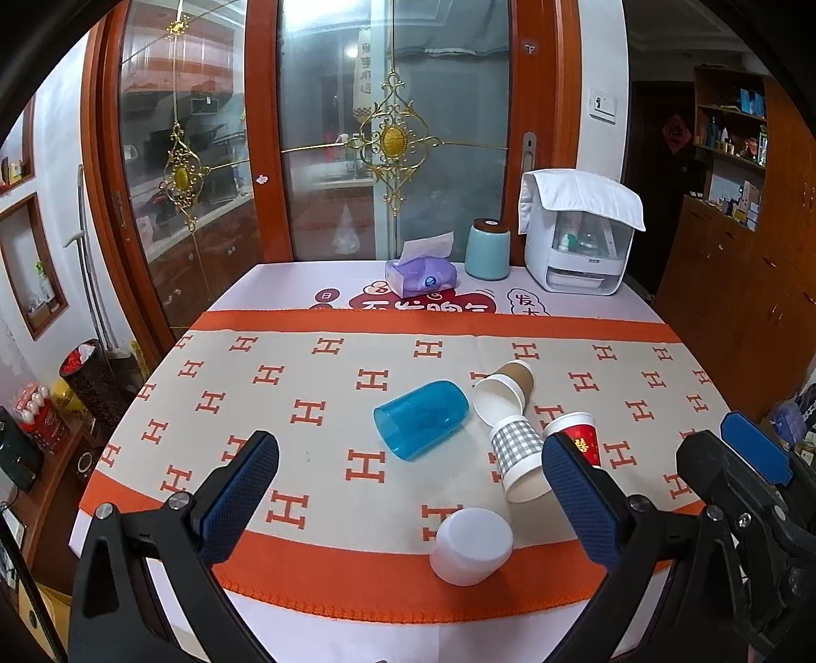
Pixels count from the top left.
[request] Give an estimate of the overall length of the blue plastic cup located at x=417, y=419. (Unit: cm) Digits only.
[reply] 11.4
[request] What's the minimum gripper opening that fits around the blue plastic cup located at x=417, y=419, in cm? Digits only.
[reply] 7.1
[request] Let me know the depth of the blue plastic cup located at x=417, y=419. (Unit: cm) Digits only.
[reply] 34.2
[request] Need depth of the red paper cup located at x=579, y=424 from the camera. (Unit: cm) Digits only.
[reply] 31.3
